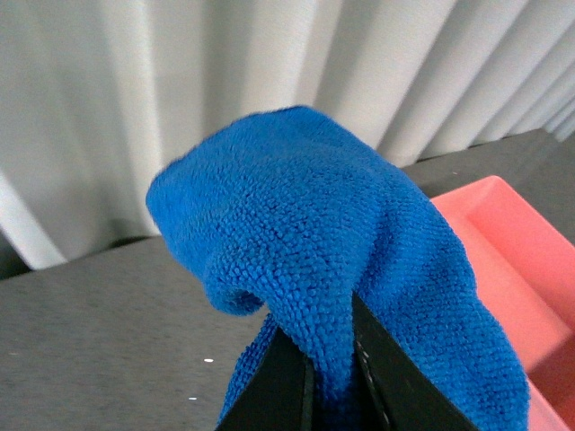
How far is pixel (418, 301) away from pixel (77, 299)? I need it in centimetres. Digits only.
46.5
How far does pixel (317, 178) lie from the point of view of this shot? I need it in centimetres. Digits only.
10.6
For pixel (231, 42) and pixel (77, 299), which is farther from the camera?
pixel (77, 299)
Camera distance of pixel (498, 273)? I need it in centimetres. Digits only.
59.5
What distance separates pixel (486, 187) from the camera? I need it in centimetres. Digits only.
60.5
